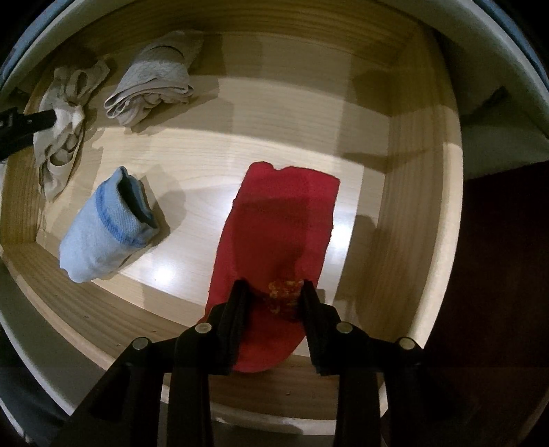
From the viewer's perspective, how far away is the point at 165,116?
0.127m

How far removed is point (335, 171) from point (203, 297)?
0.116 metres

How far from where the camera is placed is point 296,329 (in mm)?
103

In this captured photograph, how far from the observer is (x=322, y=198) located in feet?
0.365

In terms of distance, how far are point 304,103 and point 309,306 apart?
0.395 ft

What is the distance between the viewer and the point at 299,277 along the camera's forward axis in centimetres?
10.6

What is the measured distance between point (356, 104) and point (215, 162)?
104 millimetres

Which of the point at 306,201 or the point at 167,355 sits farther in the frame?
the point at 306,201

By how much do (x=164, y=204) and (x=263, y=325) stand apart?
9.8cm

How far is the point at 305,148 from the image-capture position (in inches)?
4.88

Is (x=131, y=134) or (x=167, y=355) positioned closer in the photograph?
(x=167, y=355)

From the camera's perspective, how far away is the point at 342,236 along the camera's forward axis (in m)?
0.128

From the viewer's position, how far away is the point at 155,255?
0.129 metres

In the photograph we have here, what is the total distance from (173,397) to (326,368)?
5.1 cm

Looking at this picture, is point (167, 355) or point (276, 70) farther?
point (276, 70)

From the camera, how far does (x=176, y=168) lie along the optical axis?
12.7 centimetres

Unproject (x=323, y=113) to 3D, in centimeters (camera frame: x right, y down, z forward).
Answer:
(3.2, -7.2, 12.4)

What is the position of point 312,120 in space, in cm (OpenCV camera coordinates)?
(2.4, -6.6, 12.4)

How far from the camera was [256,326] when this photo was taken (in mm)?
102

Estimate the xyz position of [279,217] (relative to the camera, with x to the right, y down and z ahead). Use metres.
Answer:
(0.002, -0.003, 0.109)

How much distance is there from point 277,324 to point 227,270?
39 millimetres
